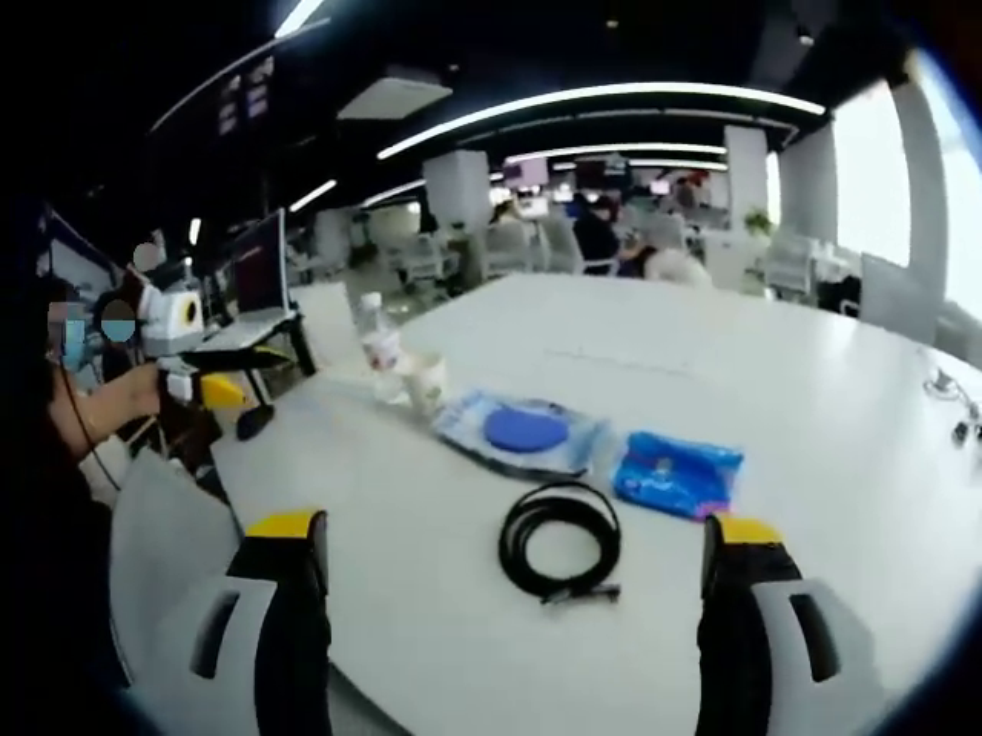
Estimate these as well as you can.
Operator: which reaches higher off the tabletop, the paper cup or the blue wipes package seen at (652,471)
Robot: paper cup
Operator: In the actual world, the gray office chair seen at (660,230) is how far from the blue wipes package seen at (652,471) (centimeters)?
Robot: 292.7
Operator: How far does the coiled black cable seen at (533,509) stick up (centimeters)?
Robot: 1.5
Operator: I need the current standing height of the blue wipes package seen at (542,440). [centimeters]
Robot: 2.1
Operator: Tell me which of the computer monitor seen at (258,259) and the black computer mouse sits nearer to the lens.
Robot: black computer mouse
